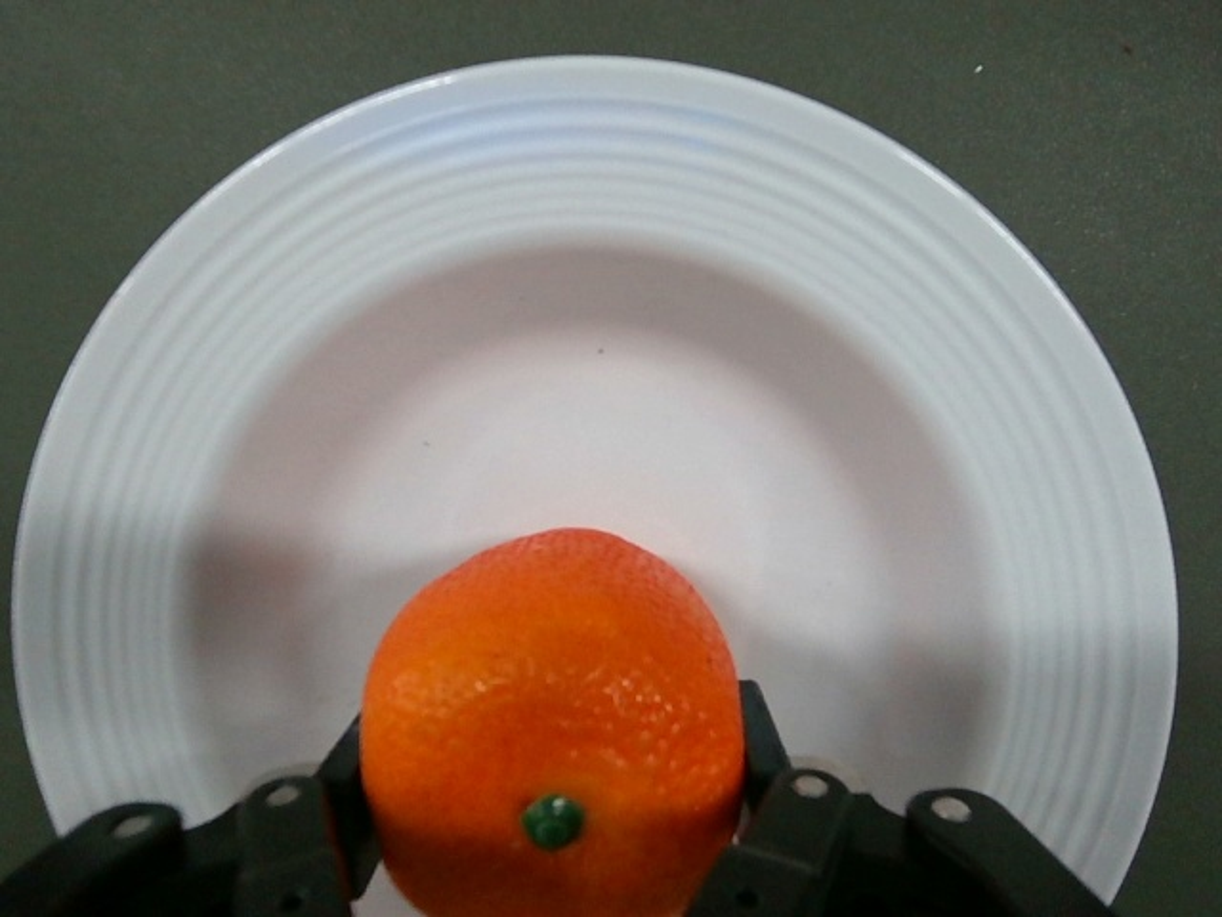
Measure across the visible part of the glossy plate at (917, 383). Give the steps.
Real size ≈ 20.8 cm
Edge pixels: (46, 424), (1159, 499)
Apparent size = sqrt((1159 - 46)^2 + (499 - 424)^2) = 1116 px
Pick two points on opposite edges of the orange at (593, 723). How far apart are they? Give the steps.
Real size ≈ 6.0 cm
Edge pixels: (361, 723), (741, 723)
Apparent size = 741 - 361 = 380 px
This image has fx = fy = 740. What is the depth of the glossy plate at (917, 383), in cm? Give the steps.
Depth = focal length * real size / apparent size = 740 * 20.8 / 1116 = 13.8 cm
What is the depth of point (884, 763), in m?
0.156
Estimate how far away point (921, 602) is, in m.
0.152
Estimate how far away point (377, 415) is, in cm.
15.4
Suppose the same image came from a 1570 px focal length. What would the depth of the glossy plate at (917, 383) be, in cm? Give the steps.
Depth = focal length * real size / apparent size = 1570 * 20.8 / 1116 = 29.3 cm
